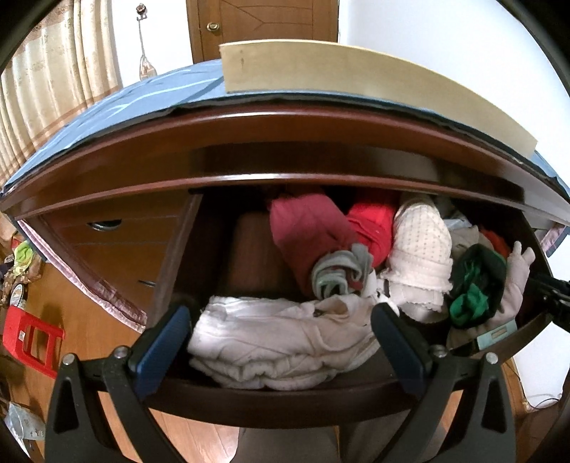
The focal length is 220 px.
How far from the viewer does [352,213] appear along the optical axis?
0.20m

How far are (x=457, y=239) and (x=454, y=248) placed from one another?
13 mm

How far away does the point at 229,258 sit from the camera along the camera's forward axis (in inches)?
8.18

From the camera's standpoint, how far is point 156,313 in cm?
10.1

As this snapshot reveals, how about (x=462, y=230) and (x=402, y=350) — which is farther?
(x=462, y=230)

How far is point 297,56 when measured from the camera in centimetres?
11.3

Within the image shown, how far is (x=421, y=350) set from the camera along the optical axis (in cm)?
6.2

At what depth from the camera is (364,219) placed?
0.19 metres

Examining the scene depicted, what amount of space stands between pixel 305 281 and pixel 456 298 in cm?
13.4

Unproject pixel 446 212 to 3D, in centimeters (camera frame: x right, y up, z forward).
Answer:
(22.5, 4.2, 22.9)

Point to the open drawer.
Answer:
(285, 395)

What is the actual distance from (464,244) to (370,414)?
205 mm

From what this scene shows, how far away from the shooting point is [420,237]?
0.522ft

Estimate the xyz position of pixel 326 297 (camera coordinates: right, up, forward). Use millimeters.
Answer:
(27, -31, 121)

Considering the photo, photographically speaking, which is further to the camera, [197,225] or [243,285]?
[243,285]

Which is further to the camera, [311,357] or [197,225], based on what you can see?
[197,225]

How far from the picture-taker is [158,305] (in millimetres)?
104

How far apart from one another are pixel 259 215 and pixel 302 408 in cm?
20.1
